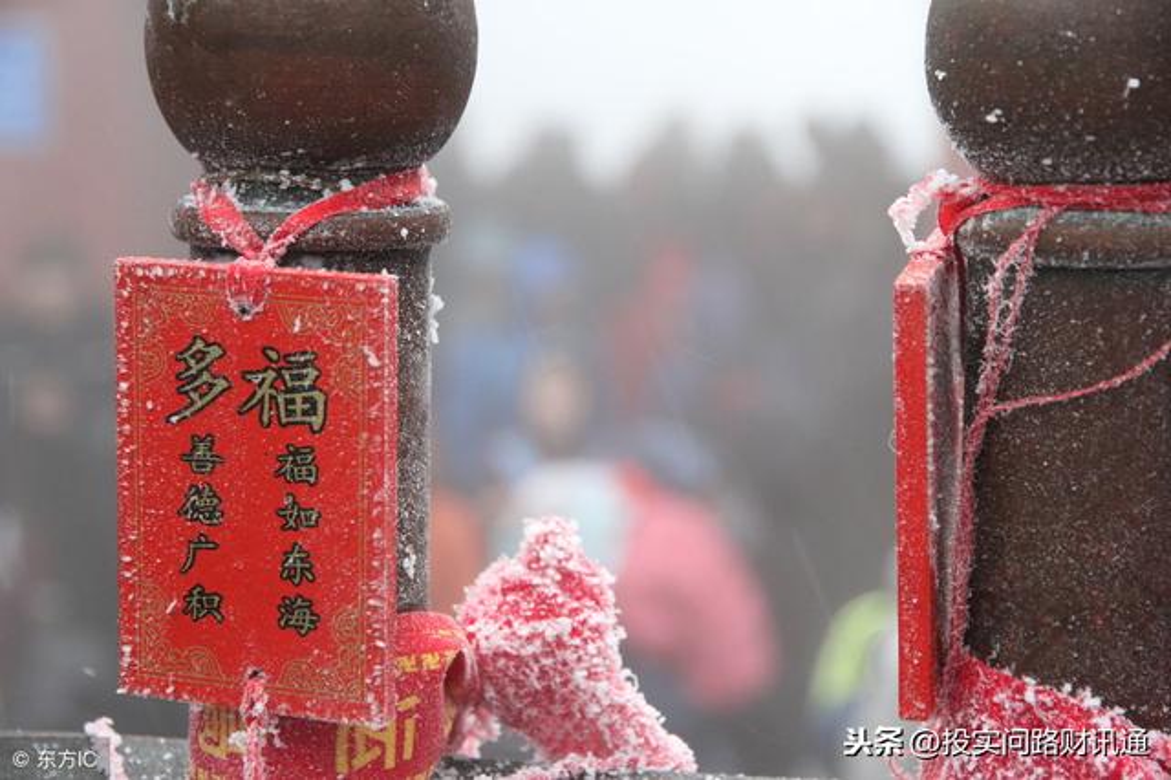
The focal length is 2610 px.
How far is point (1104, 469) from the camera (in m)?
0.83
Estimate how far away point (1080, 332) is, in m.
0.83
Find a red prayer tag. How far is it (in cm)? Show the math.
Pixel: (924, 469)
Endpoints: (917, 718), (932, 253)
Size in pixels = √((932 - 917)² + (718 - 253)²) = 465 px
Physical size ≈ 15.0 cm
Distance from the camera = focal length · physical size / size in pixels = 2610 · 15.0 / 465 = 84.2 cm
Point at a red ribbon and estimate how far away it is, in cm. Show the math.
Pixel: (291, 227)
Endpoints: (233, 248), (430, 176)
Size in pixels = √((430 - 233)² + (248 - 176)²) = 210 px
Physical size ≈ 7.0 cm
Distance from the camera = focal length · physical size / size in pixels = 2610 · 7.0 / 210 = 87.0 cm
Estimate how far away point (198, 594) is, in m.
0.87
